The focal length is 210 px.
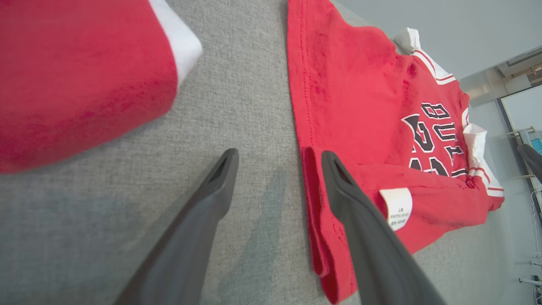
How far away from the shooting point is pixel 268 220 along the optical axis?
112mm

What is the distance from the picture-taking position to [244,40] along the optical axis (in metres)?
0.14

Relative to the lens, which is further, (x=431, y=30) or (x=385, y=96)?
(x=431, y=30)

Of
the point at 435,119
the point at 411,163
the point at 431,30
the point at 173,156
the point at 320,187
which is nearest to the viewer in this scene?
the point at 173,156

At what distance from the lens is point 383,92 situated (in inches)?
8.25

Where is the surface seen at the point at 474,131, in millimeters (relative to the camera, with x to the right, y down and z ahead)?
(287, -20, 282)

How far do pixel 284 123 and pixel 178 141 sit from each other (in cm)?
6.6

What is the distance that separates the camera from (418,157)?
212 mm

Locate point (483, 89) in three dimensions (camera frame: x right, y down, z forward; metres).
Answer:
(2.774, -0.735, 2.573)

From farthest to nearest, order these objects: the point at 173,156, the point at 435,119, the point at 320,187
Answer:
the point at 435,119
the point at 320,187
the point at 173,156

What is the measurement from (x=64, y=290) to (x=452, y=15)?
0.97 m

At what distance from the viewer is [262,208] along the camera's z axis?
112 millimetres

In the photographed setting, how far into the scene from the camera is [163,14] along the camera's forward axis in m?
0.07

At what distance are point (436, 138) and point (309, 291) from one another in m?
0.24

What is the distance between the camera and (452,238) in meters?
0.23

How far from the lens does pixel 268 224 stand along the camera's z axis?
11.2 cm

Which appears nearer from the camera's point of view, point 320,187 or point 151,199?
point 151,199

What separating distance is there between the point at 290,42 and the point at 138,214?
5.83 inches

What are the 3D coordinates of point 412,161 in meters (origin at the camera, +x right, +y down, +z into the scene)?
(0.140, 0.016, 0.202)

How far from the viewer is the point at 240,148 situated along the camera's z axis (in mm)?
113

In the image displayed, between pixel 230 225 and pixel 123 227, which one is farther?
pixel 230 225

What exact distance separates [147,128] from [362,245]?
0.10m

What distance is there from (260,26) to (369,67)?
120 millimetres
